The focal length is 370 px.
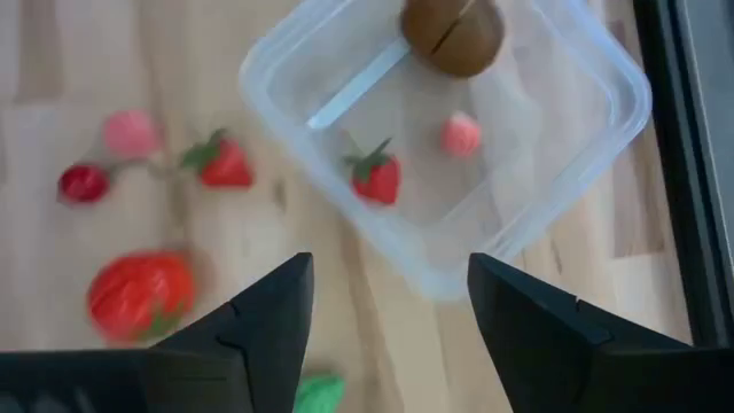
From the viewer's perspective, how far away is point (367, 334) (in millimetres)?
261

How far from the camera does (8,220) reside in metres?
0.246

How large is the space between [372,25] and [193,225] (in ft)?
0.618

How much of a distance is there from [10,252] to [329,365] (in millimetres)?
226

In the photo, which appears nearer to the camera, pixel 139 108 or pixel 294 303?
pixel 294 303

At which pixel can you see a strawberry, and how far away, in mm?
(379,173), 254 mm

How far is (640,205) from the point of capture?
0.900ft

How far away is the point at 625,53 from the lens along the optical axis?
10.90 inches

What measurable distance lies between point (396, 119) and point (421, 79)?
0.034m

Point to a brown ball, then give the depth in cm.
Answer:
[450, 28], 23.4 cm

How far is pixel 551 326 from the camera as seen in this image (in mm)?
69

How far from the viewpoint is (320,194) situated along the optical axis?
261 mm

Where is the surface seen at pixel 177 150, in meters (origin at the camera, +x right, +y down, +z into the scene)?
(-0.131, -0.039, 0.255)

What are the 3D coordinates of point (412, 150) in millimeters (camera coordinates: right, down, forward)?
(32, -41, 267)

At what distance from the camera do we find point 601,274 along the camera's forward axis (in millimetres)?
271

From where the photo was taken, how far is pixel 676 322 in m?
0.274

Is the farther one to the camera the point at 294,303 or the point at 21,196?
the point at 21,196

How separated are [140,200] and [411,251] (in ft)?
0.623
